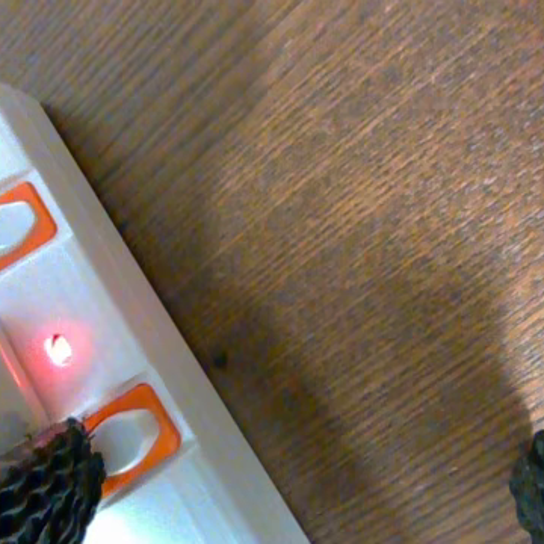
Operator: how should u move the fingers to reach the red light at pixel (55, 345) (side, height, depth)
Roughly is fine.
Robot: left by 5cm / up by 1cm / forward by 2cm
